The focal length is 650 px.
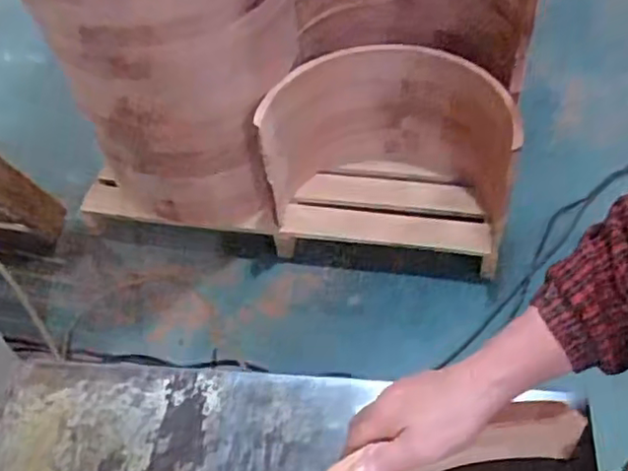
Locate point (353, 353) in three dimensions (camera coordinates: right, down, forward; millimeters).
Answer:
(103, 302, 1666)

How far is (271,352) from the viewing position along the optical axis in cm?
163.0

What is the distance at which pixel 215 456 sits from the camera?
1.993ft

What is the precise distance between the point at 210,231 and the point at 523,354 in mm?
1346

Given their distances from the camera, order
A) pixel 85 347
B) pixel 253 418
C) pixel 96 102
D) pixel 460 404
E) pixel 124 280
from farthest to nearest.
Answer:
1. pixel 124 280
2. pixel 85 347
3. pixel 96 102
4. pixel 253 418
5. pixel 460 404

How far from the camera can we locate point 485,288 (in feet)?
5.456

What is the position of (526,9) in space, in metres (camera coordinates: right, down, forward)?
(0.560, -0.594, 1.679)

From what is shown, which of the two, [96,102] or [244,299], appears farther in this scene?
[244,299]

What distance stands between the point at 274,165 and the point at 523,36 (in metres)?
0.771

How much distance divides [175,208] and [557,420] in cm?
132.3

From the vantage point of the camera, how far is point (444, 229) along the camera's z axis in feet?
5.587

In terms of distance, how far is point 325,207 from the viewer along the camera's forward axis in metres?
1.761

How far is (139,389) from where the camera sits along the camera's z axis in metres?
0.656

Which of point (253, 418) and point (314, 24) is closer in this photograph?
point (253, 418)

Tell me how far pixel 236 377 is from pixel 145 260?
1.190 meters

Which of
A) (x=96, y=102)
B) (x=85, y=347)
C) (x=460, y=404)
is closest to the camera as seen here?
(x=460, y=404)

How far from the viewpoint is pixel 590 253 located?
46.1 centimetres

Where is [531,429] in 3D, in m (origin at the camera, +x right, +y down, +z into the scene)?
(0.178, 0.159, 0.519)

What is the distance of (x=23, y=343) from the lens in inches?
62.50

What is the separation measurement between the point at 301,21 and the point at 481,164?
588 mm

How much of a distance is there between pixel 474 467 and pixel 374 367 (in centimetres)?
111.5

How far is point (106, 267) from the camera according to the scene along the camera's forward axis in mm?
1793

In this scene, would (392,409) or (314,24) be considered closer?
(392,409)
